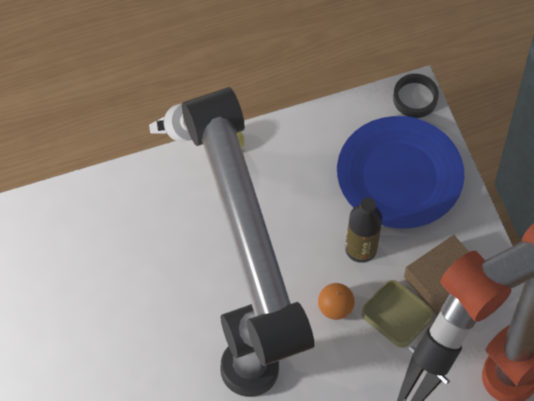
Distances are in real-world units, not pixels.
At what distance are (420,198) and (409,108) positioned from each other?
20.3 cm

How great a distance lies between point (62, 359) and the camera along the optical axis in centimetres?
430.5

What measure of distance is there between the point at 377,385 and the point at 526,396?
29.0 cm

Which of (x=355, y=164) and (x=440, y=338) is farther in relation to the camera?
(x=355, y=164)

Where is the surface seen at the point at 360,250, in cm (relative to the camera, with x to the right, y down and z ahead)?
(18.5, 9.9, 437.5)

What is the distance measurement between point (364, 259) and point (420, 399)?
1.782 ft

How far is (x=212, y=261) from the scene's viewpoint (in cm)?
441.6

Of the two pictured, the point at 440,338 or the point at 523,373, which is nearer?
the point at 440,338

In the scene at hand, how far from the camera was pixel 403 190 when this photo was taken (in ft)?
14.766

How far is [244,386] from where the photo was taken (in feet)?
13.953

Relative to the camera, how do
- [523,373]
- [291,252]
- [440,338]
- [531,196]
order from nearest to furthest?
[440,338]
[523,373]
[291,252]
[531,196]

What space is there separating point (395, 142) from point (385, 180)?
9.3 cm

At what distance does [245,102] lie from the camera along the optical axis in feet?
17.717

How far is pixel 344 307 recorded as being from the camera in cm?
431.4

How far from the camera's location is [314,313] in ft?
14.333

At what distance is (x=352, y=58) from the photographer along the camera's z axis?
5.470 meters

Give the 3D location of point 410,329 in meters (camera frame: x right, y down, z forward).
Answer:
(0.284, 0.256, 4.356)

